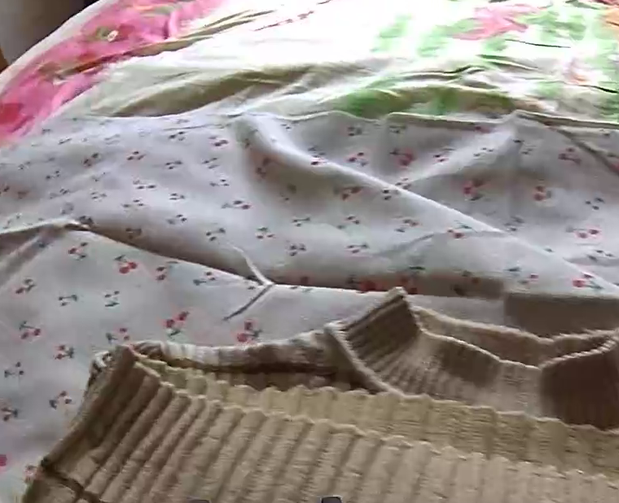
Of the spot at pixel <346, 334> and the spot at pixel <407, 225>, the camera is closer to the spot at pixel <346, 334>.
The camera depth at the spot at pixel <455, 251> is 314 millimeters.
The spot at pixel <407, 225> and the spot at pixel <147, 150> are 237 millimeters apart.
